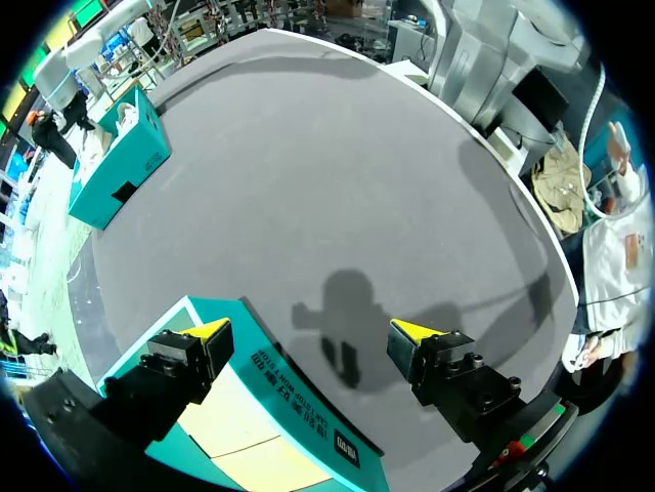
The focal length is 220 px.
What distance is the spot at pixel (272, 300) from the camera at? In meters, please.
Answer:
0.310 m.
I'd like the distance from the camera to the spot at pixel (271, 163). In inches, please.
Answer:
14.7 in.
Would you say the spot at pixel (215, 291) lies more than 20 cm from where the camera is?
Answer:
Yep.
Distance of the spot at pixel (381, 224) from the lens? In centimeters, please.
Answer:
33.3 cm.
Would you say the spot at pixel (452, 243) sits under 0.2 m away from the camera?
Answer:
Nope.
